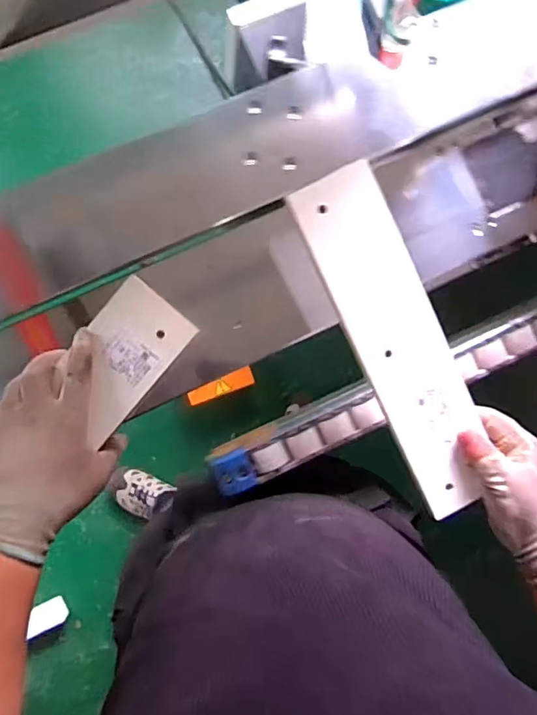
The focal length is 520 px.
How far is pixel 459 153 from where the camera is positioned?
1.828 ft

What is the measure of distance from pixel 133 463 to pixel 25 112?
1002mm

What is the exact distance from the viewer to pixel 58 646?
1314 millimetres

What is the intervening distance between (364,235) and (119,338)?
9.27 inches

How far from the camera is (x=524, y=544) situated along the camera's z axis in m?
0.467

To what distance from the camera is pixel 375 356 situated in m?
0.465

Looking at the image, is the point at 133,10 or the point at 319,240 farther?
the point at 133,10

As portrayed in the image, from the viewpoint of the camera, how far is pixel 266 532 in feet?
1.427

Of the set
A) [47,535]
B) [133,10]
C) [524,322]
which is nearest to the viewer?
[47,535]

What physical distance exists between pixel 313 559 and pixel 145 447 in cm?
105.9

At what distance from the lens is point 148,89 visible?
1.463 metres

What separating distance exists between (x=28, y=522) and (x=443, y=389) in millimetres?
370

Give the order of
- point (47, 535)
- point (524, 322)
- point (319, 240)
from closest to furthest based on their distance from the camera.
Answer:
1. point (47, 535)
2. point (319, 240)
3. point (524, 322)

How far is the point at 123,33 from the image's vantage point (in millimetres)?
1382

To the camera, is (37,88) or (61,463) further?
(37,88)

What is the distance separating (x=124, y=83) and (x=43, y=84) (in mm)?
211

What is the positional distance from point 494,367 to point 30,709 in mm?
1386

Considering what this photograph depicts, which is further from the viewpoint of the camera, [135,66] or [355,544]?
[135,66]

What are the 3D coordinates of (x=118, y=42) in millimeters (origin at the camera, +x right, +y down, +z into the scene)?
(-403, -850, 1387)

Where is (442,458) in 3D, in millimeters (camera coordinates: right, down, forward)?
(165, 95, 486)

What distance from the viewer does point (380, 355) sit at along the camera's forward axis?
0.466 metres

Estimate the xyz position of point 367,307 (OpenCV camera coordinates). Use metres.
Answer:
(0.088, -0.045, 0.462)

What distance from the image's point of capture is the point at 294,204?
442 mm
